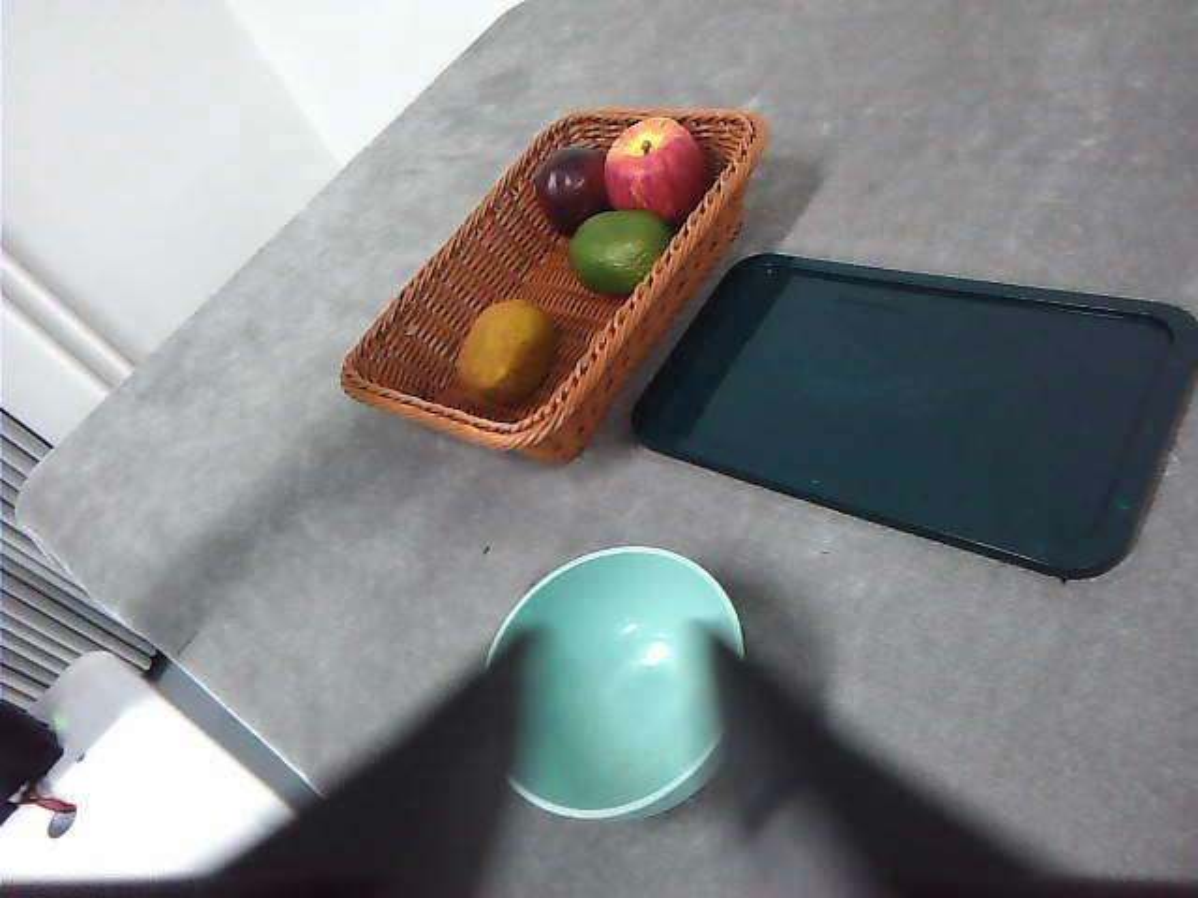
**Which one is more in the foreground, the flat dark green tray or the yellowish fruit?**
flat dark green tray

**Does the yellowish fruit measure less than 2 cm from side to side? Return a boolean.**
false

